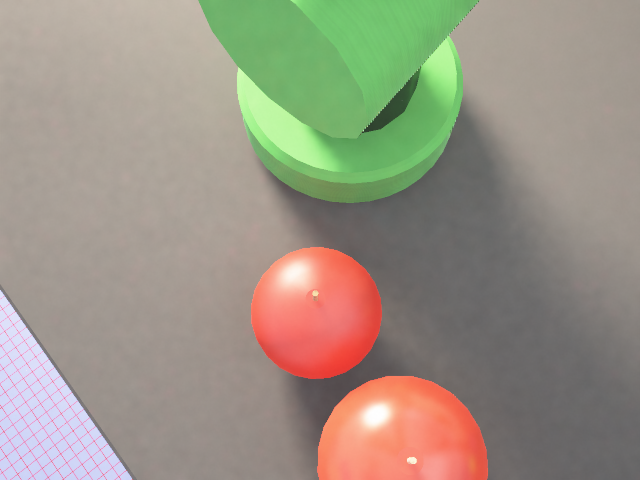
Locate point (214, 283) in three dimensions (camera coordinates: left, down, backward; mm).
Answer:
(54, 22, -365)

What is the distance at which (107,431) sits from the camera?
343 millimetres

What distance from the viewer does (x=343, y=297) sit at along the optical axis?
30.6 cm

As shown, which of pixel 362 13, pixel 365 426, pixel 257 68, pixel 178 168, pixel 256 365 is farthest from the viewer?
pixel 178 168

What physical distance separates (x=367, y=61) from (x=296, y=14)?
1.18 inches

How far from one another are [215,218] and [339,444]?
0.144 metres

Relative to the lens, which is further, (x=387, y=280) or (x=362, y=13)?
(x=387, y=280)

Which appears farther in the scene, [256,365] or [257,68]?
[256,365]

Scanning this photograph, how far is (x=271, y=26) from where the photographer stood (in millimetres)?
263

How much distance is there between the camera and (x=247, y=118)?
1.174 ft

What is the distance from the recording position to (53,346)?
14.01 inches

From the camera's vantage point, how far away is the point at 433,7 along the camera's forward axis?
0.263 metres

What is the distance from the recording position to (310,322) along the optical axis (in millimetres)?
303

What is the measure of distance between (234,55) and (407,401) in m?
0.165

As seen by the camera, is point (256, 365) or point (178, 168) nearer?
point (256, 365)

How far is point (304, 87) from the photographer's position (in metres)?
0.286

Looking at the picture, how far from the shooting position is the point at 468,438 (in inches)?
11.22

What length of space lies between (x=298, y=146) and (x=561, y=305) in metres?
0.155

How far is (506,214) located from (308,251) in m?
0.118

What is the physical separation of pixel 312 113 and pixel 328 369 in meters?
0.112

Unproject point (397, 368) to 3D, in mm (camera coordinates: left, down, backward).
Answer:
(-38, 64, -351)

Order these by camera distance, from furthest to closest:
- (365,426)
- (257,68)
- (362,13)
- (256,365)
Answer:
(256,365)
(257,68)
(365,426)
(362,13)

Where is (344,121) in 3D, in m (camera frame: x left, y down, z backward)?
(-0.010, -0.048, -0.286)
